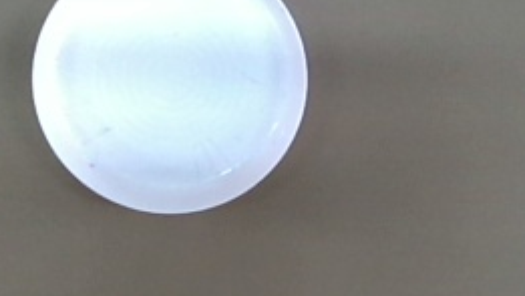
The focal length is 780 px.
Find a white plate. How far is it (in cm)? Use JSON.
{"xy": [169, 59], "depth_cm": 53.7}
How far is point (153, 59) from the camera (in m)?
0.537
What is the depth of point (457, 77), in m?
0.547
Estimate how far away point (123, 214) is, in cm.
56.5
